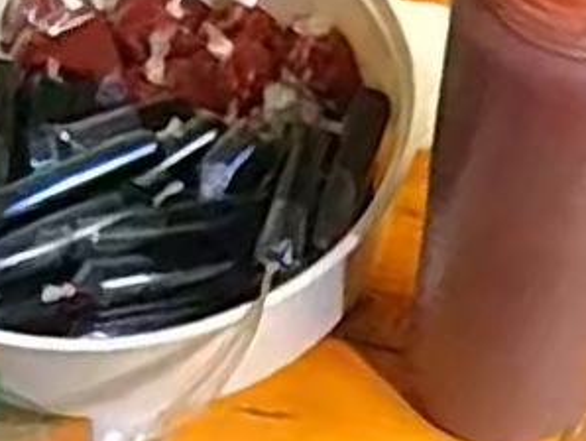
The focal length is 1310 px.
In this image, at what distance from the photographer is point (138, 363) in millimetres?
474

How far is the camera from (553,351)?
0.434 metres

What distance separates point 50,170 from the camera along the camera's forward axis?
48.4 cm

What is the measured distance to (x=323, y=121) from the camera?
1.714ft

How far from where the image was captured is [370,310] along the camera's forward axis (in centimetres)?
51.7

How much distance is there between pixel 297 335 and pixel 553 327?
11.4 cm

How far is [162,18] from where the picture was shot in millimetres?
570

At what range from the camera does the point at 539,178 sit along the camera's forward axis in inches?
14.95

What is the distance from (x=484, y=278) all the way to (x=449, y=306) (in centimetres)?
2.4

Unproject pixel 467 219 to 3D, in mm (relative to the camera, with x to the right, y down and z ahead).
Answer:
(54, 0, 411)

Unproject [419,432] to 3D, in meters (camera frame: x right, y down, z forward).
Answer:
(0.048, 0.080, 0.497)

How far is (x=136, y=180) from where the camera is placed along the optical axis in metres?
0.487

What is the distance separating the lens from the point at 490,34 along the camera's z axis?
0.348m

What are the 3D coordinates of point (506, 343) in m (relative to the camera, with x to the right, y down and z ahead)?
(0.070, 0.041, 0.438)
